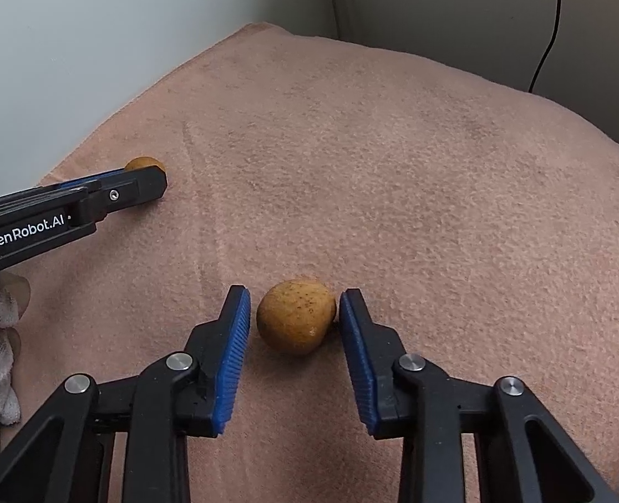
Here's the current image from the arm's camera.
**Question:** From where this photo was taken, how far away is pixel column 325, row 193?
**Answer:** Approximately 0.161 meters

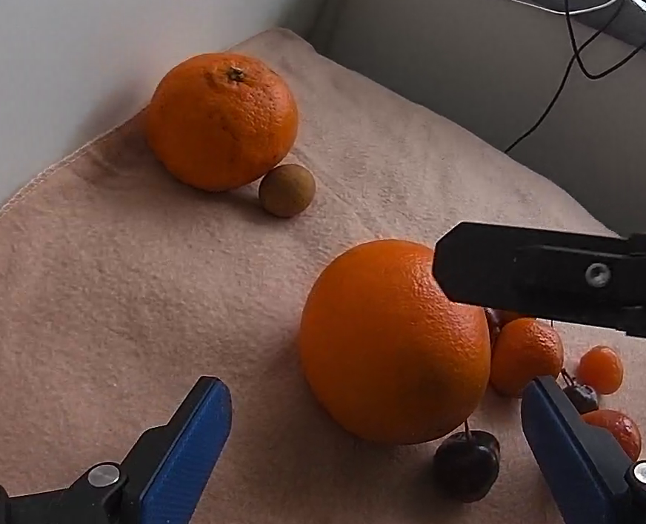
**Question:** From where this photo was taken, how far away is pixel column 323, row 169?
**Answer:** Approximately 0.254 meters

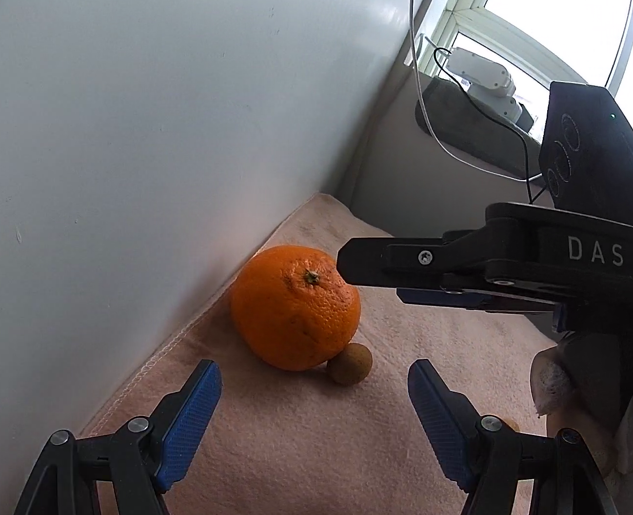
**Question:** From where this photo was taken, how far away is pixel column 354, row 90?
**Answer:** Approximately 0.249 meters

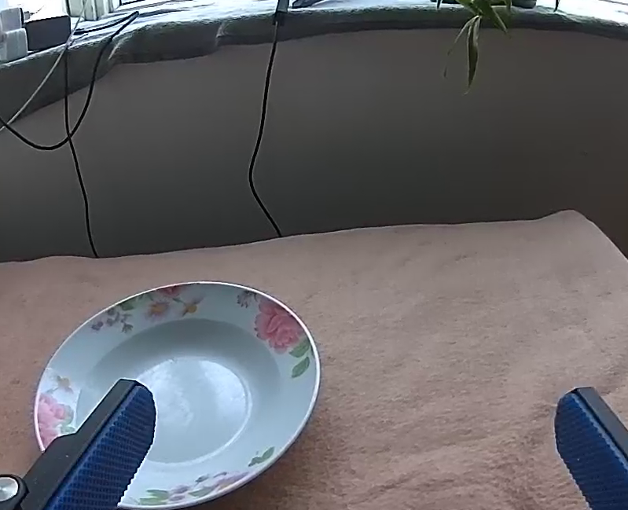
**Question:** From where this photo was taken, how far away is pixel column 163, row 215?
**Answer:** Approximately 0.571 meters

